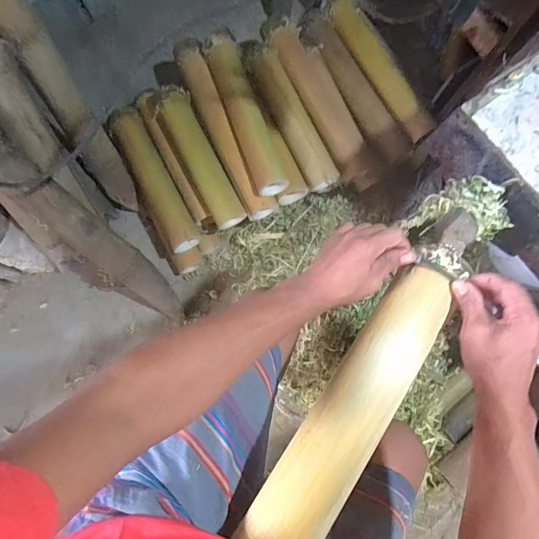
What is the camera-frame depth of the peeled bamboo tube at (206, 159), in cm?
85.1
